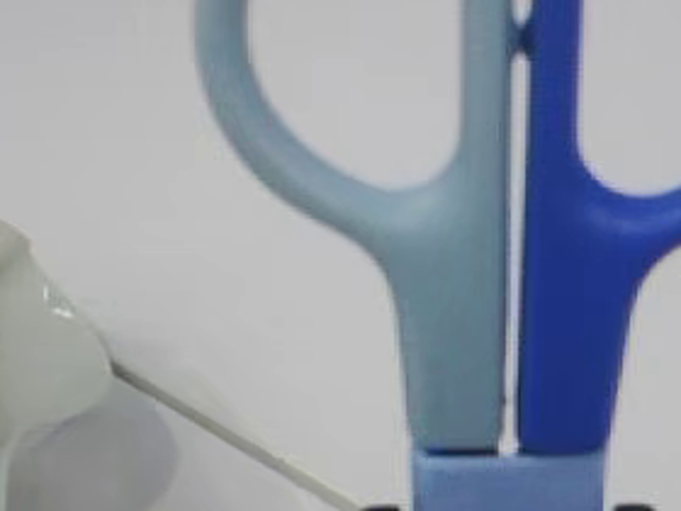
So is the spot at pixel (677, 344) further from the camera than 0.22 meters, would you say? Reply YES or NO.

YES.

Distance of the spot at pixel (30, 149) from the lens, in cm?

Roughly 49.5 centimeters.

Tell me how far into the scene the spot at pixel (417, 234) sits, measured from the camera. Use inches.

Roughly 3.9 inches.

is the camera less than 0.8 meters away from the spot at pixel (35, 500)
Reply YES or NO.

YES.

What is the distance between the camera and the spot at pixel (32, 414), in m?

Roughly 0.282 meters.

